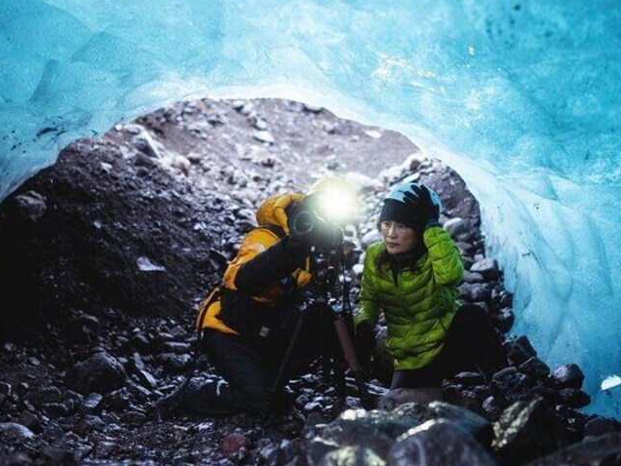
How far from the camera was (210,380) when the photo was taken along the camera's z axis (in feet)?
12.4

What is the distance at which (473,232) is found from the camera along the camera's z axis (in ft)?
19.4

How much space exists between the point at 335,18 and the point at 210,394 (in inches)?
103

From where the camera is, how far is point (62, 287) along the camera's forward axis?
450 centimetres

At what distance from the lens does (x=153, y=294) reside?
16.3 feet

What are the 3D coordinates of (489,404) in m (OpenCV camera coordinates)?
(1.16, 1.11, 3.63)

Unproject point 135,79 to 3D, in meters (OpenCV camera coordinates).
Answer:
(-1.29, -1.13, 4.00)

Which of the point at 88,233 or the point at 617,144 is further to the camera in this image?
the point at 88,233

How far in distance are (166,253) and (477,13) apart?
353cm

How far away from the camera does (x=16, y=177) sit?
4.47 m

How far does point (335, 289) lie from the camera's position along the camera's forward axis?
462cm

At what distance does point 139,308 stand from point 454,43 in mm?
3299

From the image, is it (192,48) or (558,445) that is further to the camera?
(192,48)

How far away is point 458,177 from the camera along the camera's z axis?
6704 millimetres

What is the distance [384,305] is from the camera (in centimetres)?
377

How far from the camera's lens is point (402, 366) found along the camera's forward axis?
3.70 m

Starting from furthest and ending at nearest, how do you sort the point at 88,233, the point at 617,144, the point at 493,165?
the point at 88,233, the point at 493,165, the point at 617,144

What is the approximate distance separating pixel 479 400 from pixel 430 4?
8.44ft

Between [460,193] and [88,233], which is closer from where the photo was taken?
[88,233]

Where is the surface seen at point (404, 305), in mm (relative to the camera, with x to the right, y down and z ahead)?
(612, 477, 3655)

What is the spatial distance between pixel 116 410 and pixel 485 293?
3.28 metres

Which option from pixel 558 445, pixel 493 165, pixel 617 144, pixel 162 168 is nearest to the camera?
pixel 558 445

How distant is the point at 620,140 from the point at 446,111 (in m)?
1.07
